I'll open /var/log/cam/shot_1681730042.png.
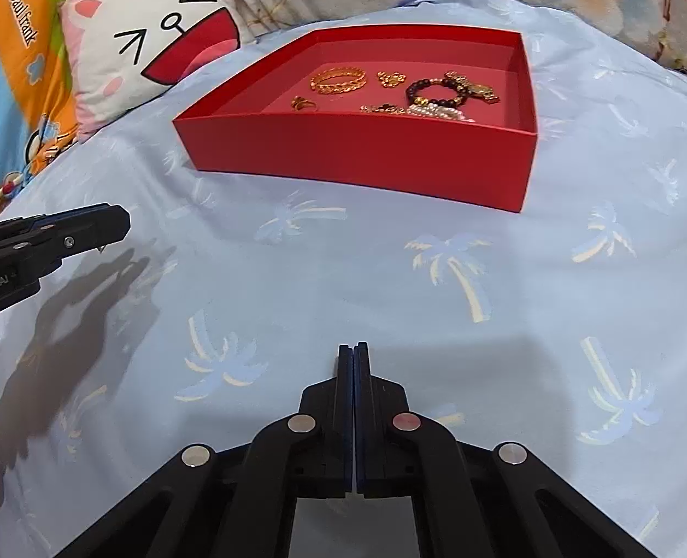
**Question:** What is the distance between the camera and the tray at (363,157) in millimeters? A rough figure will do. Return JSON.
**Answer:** {"result_mm": 179}

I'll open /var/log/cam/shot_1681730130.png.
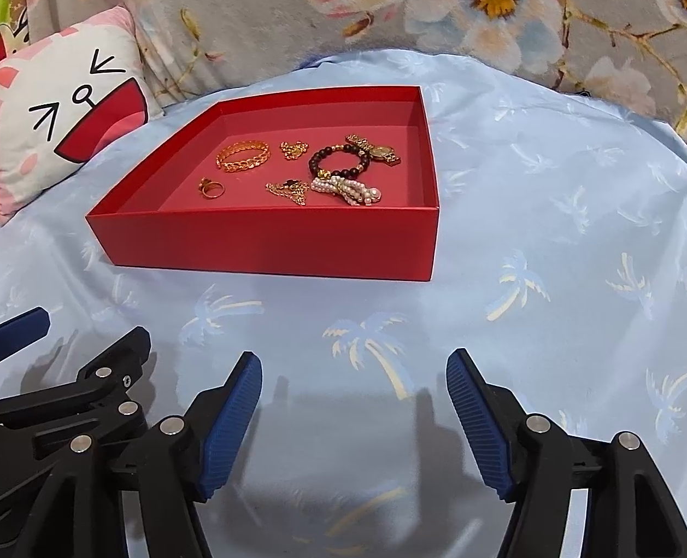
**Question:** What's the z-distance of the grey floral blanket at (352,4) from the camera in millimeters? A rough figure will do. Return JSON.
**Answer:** {"result_mm": 360}

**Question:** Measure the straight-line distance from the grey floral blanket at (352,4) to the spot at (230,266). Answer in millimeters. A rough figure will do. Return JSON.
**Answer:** {"result_mm": 415}

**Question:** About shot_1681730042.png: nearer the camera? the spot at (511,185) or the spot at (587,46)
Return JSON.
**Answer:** {"result": "spot at (511,185)"}

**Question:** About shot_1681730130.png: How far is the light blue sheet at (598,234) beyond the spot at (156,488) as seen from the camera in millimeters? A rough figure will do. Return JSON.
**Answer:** {"result_mm": 151}

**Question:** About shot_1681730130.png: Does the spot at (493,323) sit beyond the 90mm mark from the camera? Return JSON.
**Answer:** {"result": true}

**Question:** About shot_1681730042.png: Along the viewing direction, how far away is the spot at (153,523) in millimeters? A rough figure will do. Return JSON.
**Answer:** {"result_mm": 48}

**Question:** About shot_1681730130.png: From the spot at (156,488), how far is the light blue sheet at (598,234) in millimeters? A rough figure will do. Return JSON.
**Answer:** {"result_mm": 289}

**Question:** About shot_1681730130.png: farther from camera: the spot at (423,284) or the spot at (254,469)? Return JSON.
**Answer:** {"result": "spot at (423,284)"}

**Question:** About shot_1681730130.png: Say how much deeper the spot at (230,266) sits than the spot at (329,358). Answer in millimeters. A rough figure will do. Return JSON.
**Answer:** {"result_mm": 46}

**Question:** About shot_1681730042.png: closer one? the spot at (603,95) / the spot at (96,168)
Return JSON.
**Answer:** {"result": "spot at (603,95)"}

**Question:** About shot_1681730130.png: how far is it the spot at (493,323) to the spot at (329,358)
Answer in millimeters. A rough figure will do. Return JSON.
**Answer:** {"result_mm": 87}

